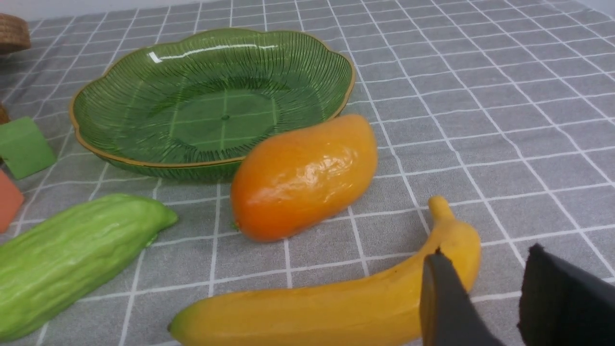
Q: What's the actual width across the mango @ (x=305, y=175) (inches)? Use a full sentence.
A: The breadth of the mango @ (x=305, y=175) is about 2.5 inches.
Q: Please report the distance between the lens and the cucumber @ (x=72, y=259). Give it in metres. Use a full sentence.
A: The z-distance from the camera to the cucumber @ (x=72, y=259) is 0.245 metres.
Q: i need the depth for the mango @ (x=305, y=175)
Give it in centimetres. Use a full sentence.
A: The mango @ (x=305, y=175) appears at a camera distance of 26.8 centimetres.
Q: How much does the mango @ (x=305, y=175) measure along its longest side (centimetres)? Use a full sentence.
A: At full length, the mango @ (x=305, y=175) measures close to 10.6 centimetres.
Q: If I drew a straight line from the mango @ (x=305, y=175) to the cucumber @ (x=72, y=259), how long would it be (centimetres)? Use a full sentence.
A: The distance from the mango @ (x=305, y=175) to the cucumber @ (x=72, y=259) is 14.0 centimetres.
